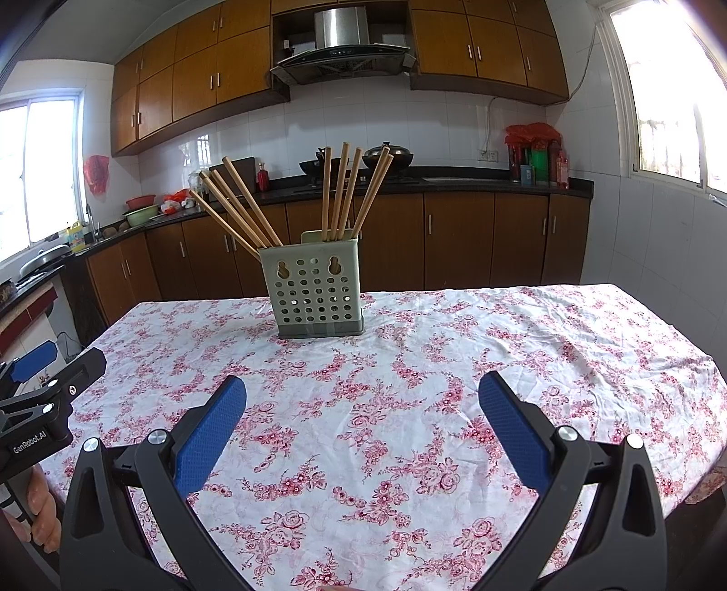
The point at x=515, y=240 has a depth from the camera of 140.8 cm.
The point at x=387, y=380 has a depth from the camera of 30.1 cm.
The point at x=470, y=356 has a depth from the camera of 32.9 cm.
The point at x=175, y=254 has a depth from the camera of 152.9 cm.
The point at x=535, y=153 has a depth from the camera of 145.1 cm.
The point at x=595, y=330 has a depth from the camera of 33.0 cm.
